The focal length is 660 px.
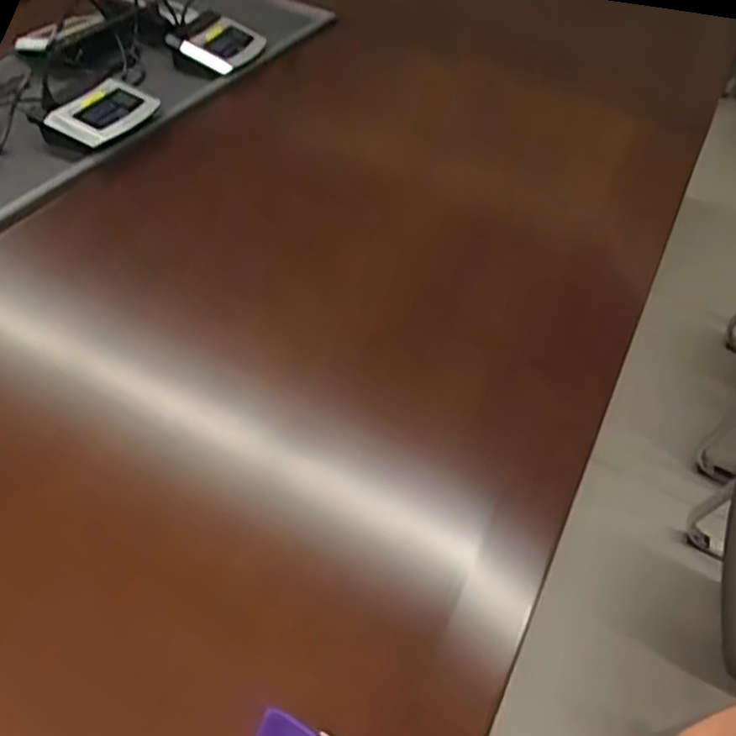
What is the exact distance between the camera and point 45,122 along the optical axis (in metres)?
1.097

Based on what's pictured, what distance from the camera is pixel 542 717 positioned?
1280 mm

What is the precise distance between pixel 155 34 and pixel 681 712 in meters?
1.717

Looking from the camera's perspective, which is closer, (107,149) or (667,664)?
(107,149)

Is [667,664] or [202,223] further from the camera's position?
[667,664]

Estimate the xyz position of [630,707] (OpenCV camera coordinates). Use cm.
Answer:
(51.9, 67.0, 130.1)

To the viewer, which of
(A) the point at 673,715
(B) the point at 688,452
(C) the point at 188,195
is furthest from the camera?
(B) the point at 688,452

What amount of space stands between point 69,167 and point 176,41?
415mm

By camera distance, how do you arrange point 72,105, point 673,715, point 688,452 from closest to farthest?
point 72,105 → point 673,715 → point 688,452

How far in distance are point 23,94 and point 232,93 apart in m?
0.429

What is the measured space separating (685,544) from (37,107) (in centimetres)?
157.9

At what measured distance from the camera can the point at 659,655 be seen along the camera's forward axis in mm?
1339

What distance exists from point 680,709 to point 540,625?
0.305 m

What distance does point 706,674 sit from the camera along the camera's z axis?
4.383 feet

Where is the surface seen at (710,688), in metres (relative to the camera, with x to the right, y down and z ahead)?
(0.683, 0.640, 1.314)

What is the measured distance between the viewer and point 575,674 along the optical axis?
132.6cm

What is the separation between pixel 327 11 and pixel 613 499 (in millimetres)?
1340

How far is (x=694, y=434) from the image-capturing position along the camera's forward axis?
155.1cm

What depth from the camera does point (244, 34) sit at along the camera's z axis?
1.427 meters

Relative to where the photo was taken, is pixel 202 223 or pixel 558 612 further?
pixel 558 612

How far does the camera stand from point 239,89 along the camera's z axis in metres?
1.388

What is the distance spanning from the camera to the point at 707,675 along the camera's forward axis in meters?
1.337

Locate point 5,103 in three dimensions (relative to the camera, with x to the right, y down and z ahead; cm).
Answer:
(-61.1, -44.5, 110.9)
